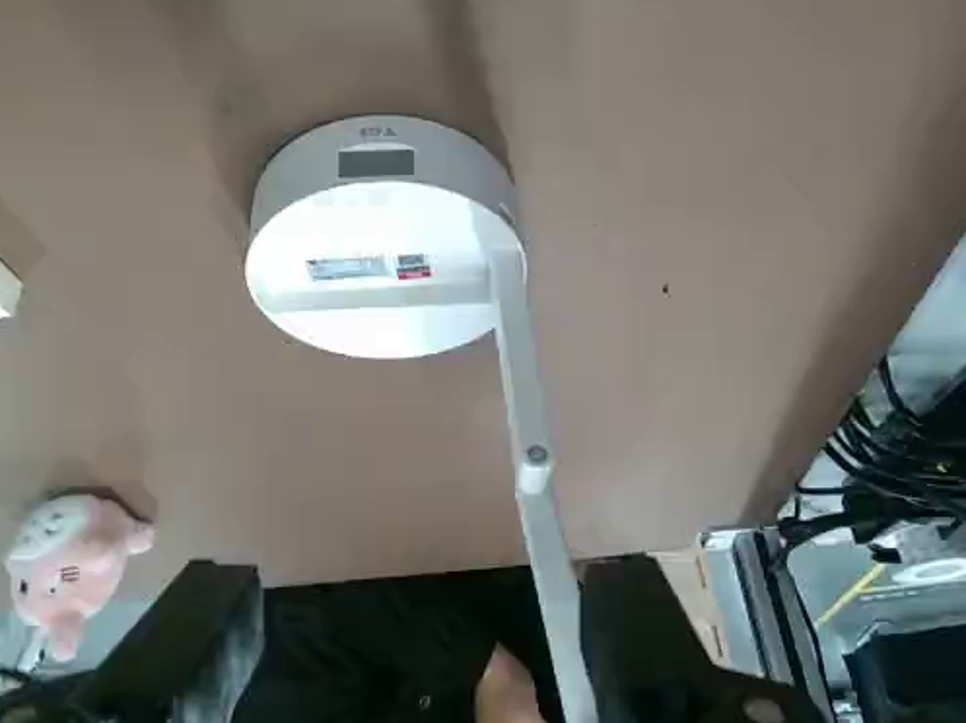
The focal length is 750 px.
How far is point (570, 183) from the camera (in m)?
0.327
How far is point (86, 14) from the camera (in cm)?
24.8
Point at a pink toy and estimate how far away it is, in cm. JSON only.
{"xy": [72, 549], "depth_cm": 51.2}
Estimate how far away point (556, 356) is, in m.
0.442
